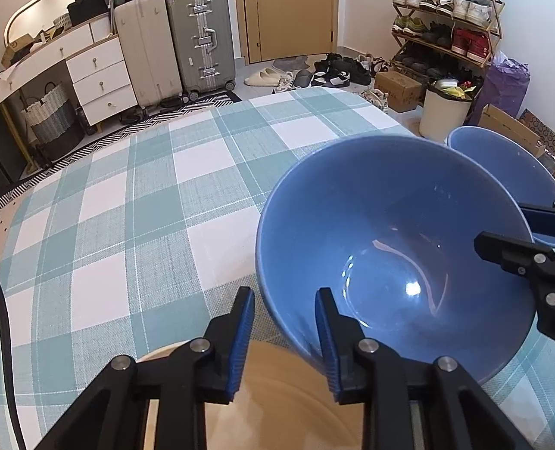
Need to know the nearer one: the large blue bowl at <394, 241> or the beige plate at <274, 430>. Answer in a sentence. The closer one is the beige plate.
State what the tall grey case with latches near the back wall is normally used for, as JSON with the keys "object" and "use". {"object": "suitcase", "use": "carrying clothes and belongings when travelling"}
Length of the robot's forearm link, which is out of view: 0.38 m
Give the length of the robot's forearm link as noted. 0.38 m
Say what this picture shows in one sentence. Black gripper fingers are around a tilted blue bowl over a checked tablecloth, in a room with shoes and luggage in the background.
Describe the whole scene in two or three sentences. A blue bowl is tilted on its side above a table with a teal and white checked cloth, with a beige dish in front of it and another blue bowl at the right edge. Black gripper fingers reach in from the bottom and right. Behind the table are a suitcase, white drawers, shoes on the floor and a rack of shoes.
